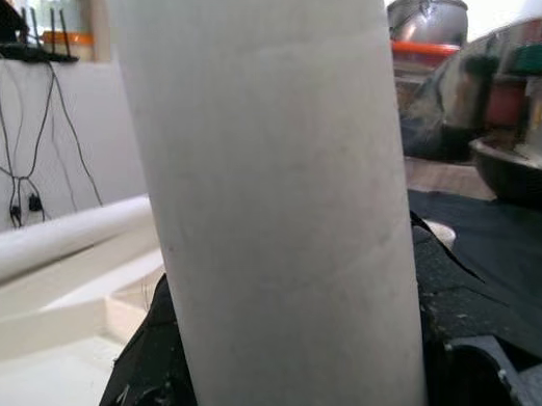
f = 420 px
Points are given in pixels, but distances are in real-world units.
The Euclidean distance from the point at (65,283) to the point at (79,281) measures 1.4 centimeters.
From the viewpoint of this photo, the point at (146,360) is 6.3 centimeters away.
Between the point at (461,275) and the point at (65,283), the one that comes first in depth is the point at (461,275).
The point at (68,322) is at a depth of 30.5 centimeters.
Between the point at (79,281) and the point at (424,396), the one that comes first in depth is the point at (424,396).
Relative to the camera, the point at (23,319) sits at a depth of 29.5 centimeters.
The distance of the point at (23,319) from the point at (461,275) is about 31.5 centimeters.
